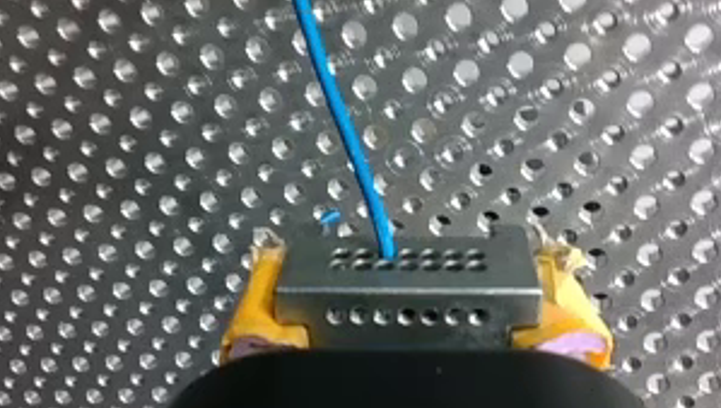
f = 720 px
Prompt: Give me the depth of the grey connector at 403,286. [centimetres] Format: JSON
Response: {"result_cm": 11.6}

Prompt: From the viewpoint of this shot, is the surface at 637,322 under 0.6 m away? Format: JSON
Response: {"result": true}

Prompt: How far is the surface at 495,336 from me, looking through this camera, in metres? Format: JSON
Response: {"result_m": 0.117}

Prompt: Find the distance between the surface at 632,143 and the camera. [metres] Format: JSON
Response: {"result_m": 0.263}

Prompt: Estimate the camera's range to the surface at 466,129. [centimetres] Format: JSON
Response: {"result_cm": 28.0}

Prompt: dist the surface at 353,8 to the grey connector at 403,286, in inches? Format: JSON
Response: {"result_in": 7.1}

